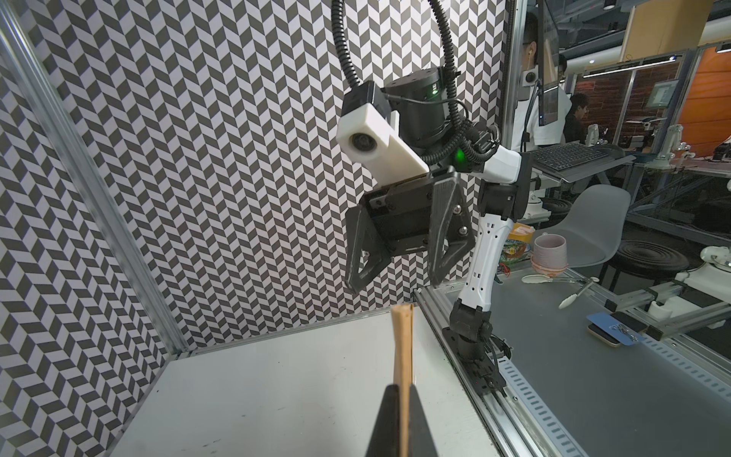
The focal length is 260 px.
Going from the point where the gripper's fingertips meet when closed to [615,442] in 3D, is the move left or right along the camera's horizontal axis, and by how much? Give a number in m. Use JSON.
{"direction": "right", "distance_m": 0.399}

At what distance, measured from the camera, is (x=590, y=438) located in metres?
0.44

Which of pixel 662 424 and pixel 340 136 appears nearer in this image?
pixel 340 136

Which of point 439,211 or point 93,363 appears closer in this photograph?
point 439,211

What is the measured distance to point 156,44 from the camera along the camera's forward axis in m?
0.50

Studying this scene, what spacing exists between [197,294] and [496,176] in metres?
0.80

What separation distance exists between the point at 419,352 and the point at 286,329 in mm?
392

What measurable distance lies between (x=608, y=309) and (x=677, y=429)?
0.30m

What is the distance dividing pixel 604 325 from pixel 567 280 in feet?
0.71

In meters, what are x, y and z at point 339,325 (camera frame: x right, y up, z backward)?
(-0.128, -0.235, -0.758)

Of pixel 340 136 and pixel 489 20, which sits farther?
pixel 489 20

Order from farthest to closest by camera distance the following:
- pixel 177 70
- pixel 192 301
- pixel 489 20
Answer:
pixel 192 301 > pixel 489 20 > pixel 177 70

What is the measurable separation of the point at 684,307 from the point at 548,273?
0.967ft

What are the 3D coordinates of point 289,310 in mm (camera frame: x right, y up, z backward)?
(-286, -204, -792)

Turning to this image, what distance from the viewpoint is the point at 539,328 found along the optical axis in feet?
2.20

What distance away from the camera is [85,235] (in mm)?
514

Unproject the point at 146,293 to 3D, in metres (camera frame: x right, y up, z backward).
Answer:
(-0.587, -0.122, -0.632)

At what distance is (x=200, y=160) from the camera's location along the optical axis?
0.59 m

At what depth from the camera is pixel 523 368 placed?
576mm

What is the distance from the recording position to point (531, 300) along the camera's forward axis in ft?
2.52

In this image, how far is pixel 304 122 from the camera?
601 mm

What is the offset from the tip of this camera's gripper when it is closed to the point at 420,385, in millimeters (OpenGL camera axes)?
(84, -247, -466)

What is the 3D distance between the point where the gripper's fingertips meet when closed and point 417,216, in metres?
0.17

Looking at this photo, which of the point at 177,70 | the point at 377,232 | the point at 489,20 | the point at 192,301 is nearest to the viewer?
the point at 377,232

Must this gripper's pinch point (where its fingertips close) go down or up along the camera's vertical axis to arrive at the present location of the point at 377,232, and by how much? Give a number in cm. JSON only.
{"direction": "up", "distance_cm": 5.8}

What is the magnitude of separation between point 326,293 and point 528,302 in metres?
0.61

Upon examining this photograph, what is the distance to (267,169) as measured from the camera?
0.63 m
